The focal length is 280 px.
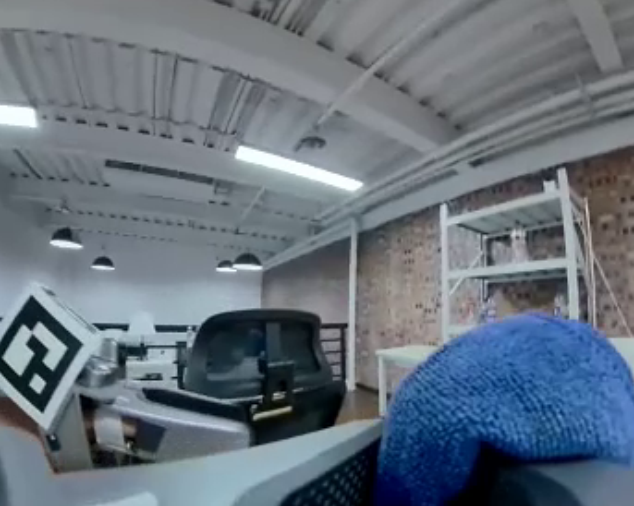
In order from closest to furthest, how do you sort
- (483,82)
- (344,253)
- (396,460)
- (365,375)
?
1. (396,460)
2. (483,82)
3. (365,375)
4. (344,253)

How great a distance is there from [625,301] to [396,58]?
240.5 centimetres

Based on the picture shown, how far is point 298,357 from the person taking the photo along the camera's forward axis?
66.2cm

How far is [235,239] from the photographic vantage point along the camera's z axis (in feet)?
16.921

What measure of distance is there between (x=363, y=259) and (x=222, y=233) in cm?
254.4

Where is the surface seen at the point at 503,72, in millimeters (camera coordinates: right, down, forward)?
(1270, -1433, 1623)

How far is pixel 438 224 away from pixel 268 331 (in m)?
2.697

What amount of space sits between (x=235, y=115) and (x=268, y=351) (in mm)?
2723

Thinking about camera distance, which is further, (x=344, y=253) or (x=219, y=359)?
(x=344, y=253)

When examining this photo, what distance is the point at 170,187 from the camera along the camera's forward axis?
3.727m

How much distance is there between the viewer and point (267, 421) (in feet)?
1.947

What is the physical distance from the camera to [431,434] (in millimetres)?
64

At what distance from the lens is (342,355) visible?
3914 mm

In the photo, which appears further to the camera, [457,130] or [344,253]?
[344,253]

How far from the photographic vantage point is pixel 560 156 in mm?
1637

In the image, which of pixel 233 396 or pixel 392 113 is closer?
pixel 233 396

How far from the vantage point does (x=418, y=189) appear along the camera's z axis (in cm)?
318.8

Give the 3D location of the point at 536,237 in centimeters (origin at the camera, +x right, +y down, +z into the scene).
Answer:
(172.0, -17.5, 177.3)

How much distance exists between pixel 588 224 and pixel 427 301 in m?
1.807

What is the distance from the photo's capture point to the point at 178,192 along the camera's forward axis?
389.5 centimetres

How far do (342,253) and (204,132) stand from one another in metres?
2.557

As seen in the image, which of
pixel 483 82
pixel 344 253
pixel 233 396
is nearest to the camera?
pixel 233 396

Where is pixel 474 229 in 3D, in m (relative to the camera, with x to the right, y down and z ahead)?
(1.296, -0.225, 2.101)
